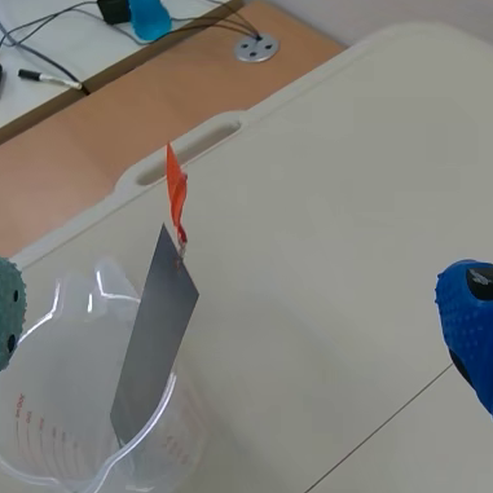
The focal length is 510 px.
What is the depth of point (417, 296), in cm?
32.7
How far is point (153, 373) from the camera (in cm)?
23.4
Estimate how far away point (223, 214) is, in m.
0.382
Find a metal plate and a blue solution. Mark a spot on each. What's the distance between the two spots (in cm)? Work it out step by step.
Metal plate: at (251, 51), depth ~ 84.0 cm
Blue solution: at (150, 21), depth ~ 86.9 cm
Gap in the image plane ~ 18.8 cm
Depth gap = 86.9 - 84.0 = 2.9 cm
Total distance = sqrt(gap in the image plane**2 + depth gap**2) = sqrt(18.8**2 + 2.9**2) = 19.0 cm
